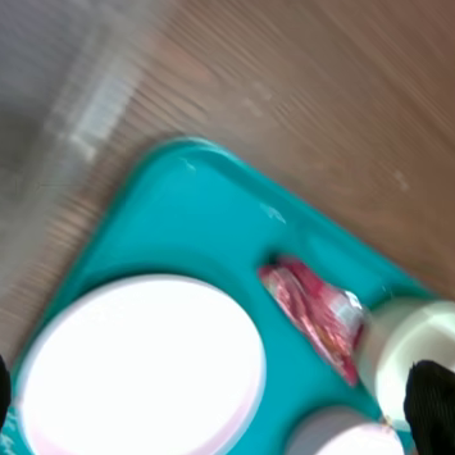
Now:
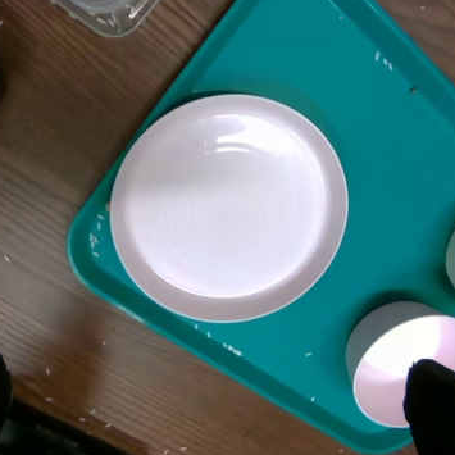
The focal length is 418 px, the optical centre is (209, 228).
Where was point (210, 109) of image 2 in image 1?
[112, 290]
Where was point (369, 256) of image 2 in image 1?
[289, 377]
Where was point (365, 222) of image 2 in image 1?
[280, 348]
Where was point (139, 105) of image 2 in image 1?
[35, 296]
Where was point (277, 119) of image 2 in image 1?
[181, 285]
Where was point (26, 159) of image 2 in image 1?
out of view
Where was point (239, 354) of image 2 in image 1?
out of view
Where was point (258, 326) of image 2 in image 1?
out of view
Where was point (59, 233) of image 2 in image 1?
out of view
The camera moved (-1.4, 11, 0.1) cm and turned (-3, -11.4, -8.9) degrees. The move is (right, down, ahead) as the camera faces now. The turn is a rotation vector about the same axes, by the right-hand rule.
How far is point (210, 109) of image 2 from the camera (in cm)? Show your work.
Same point in image 1: (112, 290)
Lens distortion: small
Corrected for the turn = (112, 290) rotated by (3, 11.4, 8.9) degrees = (190, 258)
Shift in y = 258 − 109 = 149 px
Pixels from centre = 258 − 228 = 30 px
Depth = (focal length × move down − pixels from centre × move ahead) / shift = (418 × 11 − 30 × 0.1) / 149 = (4598 − 3) / 149 = 4595 / 149 = 30.8 cm
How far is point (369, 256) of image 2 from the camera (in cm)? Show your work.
Same point in image 1: (289, 377)
Lens distortion: small
Corrected for the turn = (289, 377) rotated by (3, 11.4, 8.9) degrees = (353, 378)
Shift in y = 378 − 256 = 122 px
Pixels from centre = 378 − 228 = 150 px
Depth = (focal length × move down − pixels from centre × move ahead) / shift = (418 × 11 − 150 × 0.1) / 122 = (4598 − 15) / 122 = 4583 / 122 = 37.6 cm
